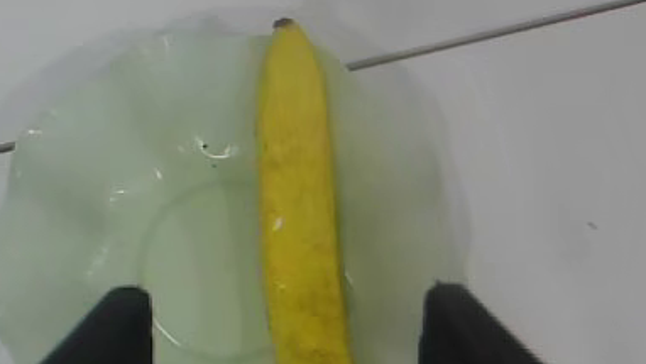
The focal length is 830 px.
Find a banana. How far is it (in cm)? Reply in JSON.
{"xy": [305, 239], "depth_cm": 39.2}
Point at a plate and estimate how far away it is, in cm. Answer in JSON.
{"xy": [71, 258], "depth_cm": 40.4}
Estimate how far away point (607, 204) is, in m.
0.443
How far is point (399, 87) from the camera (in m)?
0.461
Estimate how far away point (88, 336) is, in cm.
10.1
